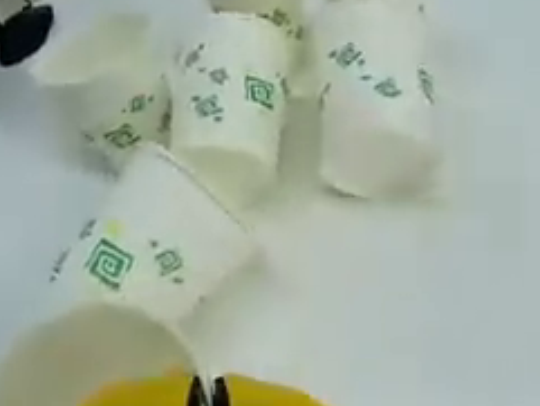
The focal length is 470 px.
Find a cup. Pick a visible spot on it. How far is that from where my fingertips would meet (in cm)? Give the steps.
Where the fingertips would meet: at (242, 340), depth ≈ 12.8 cm
Cup: at (104, 75), depth ≈ 23.6 cm
Forward = object depth − fingertip depth = 23.6 − 12.8 = 10.8 cm
Right of the fingertips ≈ -6.2 cm
Down from the fingertips ≈ -9.2 cm
Straight-line distance = √(forward² + right² + down²) = √(10.8² + (-6.2)² + (-9.2)²) = 15.5 cm
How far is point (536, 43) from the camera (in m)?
0.26
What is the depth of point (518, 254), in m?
0.18
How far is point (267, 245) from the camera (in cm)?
22.8
